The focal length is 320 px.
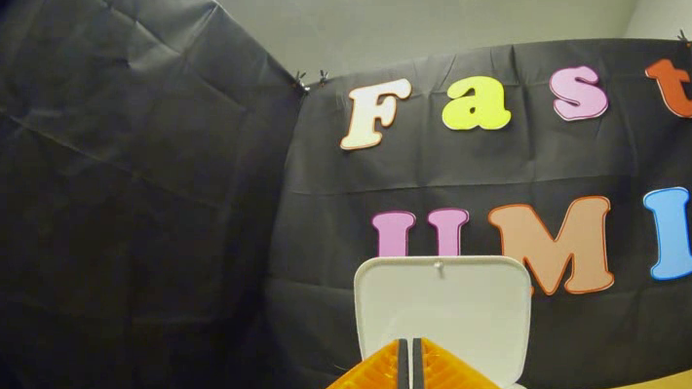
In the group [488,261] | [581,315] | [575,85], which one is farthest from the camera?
[575,85]

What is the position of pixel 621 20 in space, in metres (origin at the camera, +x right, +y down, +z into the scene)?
(1.707, -1.333, 1.083)

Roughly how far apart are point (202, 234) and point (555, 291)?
955 millimetres

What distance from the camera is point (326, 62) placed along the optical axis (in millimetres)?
2370

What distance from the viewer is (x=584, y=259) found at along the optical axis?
1.925 feet

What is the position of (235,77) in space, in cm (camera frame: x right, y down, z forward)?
(-37.5, -41.6, 89.1)

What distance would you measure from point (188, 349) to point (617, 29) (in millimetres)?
2878

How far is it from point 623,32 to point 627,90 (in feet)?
4.78

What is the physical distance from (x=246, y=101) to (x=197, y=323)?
2.560 ft

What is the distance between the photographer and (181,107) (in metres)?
0.71

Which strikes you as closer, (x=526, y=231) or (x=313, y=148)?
(x=526, y=231)

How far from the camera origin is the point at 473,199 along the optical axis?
31.56 inches

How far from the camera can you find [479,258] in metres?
0.28

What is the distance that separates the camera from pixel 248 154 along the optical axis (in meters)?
0.99

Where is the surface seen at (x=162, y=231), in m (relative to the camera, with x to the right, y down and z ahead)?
(-0.466, 0.103, 0.671)

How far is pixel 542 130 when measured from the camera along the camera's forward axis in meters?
0.74

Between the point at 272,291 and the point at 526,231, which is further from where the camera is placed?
the point at 272,291

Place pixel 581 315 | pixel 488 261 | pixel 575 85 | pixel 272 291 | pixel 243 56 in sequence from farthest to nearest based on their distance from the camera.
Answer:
pixel 272 291
pixel 243 56
pixel 575 85
pixel 581 315
pixel 488 261

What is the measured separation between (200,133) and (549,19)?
2.10m

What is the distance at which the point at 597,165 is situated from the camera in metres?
0.62

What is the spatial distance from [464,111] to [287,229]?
30.25 inches

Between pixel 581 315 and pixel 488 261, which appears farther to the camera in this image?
pixel 581 315

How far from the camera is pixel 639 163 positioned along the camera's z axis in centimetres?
54.5
